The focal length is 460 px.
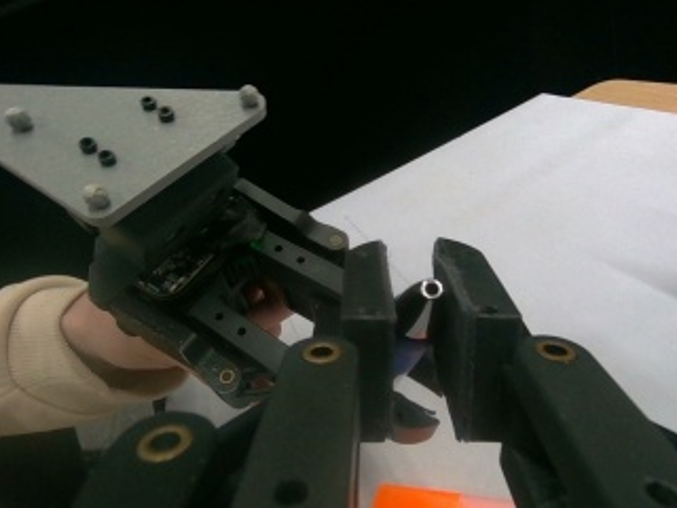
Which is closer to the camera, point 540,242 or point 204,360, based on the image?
point 204,360

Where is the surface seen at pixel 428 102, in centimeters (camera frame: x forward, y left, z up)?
(122.1, -24.4, 40.7)

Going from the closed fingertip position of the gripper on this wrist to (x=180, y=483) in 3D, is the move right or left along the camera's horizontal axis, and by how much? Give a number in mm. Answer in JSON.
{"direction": "left", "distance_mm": 34}

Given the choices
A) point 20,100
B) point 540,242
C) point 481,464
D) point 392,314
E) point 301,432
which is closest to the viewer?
point 301,432

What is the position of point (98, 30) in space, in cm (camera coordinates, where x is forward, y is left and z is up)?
(90.8, 45.9, 42.9)

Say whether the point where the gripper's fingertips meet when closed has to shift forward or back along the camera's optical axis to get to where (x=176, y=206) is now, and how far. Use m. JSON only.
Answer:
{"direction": "forward", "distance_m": 0.040}

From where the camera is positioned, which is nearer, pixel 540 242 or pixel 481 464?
pixel 481 464

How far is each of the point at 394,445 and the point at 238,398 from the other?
113mm

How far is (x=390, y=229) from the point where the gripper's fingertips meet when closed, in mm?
317

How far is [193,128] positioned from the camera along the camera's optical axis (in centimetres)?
13.4

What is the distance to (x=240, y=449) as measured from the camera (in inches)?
2.50

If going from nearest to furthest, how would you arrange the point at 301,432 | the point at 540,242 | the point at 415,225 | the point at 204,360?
the point at 301,432 < the point at 204,360 < the point at 540,242 < the point at 415,225

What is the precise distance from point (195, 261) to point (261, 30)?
98.4cm

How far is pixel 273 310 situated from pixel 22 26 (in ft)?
3.168

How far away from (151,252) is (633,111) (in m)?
0.468

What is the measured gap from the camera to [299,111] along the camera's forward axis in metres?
1.105

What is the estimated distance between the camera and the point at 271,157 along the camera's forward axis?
1.126m

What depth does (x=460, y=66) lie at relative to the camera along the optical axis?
121.8cm

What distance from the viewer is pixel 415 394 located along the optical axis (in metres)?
0.261

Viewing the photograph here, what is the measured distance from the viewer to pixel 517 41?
4.081 feet

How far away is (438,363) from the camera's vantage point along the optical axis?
0.093 m

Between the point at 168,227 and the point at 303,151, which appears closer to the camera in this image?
the point at 168,227

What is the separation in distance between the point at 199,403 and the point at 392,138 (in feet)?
3.316

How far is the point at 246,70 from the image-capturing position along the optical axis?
40.58 inches

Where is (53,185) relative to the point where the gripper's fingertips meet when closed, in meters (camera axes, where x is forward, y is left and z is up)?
(0.009, 0.088, 0.026)

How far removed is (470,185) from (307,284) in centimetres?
30.5

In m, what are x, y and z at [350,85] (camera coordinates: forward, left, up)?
(1.128, -0.031, 0.413)
